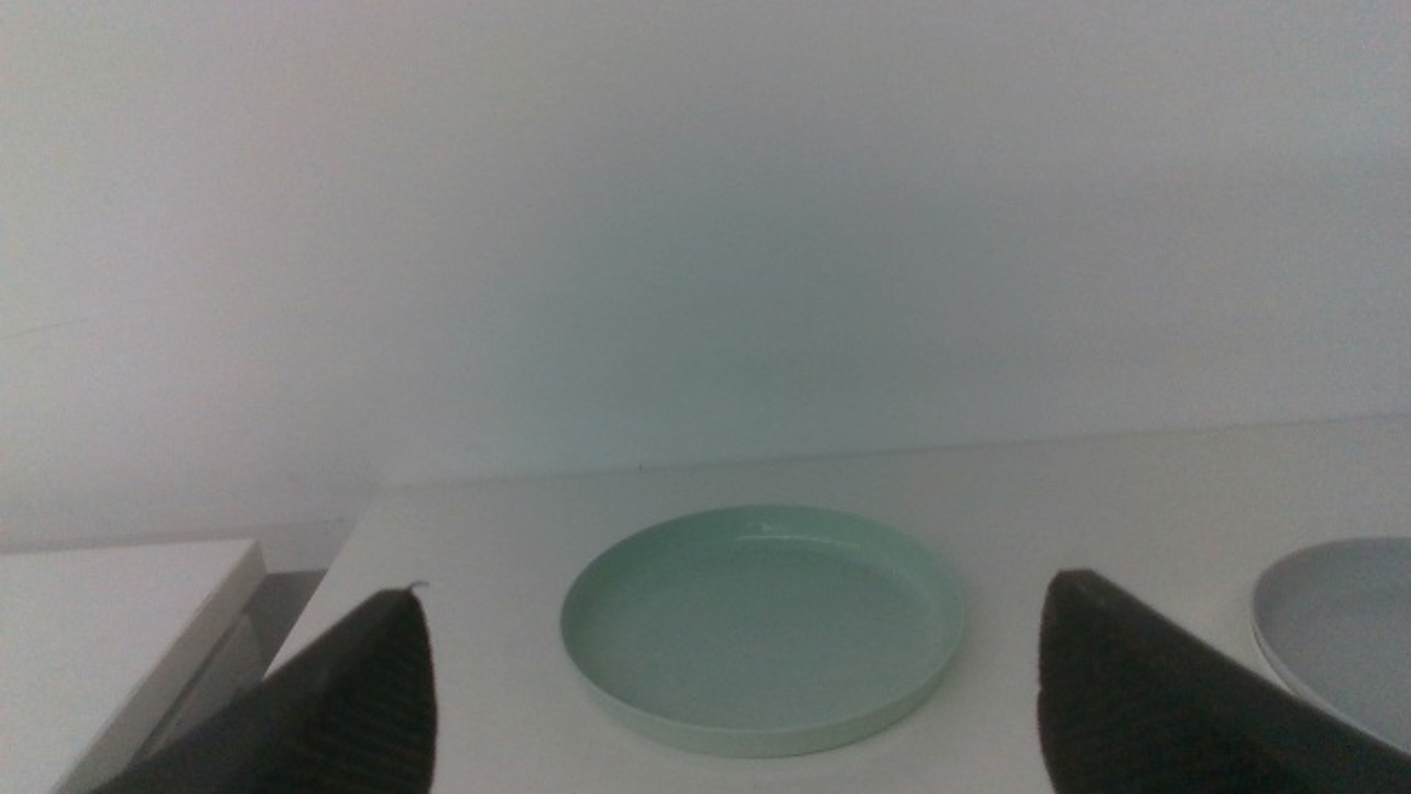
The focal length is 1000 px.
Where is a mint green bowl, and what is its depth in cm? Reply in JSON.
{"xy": [768, 629], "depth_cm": 46.7}
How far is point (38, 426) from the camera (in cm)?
62.6
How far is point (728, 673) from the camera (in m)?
0.438
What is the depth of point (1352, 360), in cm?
64.4
